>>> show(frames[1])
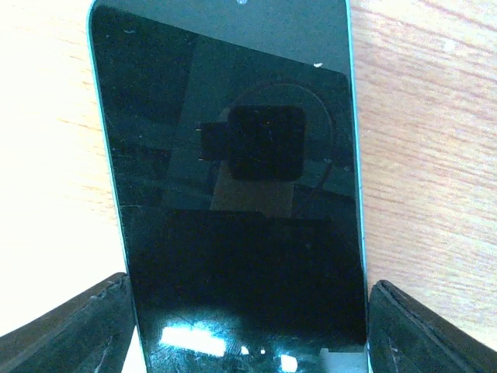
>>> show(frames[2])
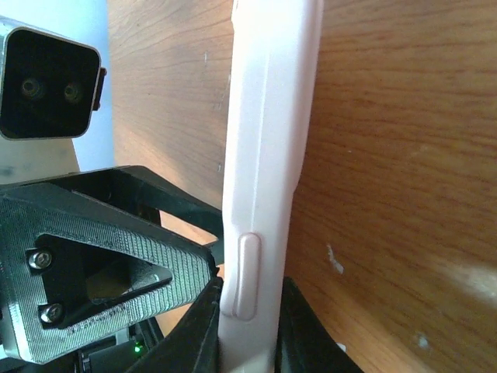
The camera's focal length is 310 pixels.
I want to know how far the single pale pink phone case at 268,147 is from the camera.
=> 59mm.
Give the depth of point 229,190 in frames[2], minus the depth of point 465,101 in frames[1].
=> -31mm.
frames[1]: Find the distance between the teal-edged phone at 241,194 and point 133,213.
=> 33mm.
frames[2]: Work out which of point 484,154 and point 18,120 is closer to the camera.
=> Point 484,154.
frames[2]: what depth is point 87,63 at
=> 138mm.
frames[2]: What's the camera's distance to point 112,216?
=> 107mm.
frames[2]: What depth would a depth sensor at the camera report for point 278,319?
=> 75mm.
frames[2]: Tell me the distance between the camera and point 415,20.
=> 74mm.
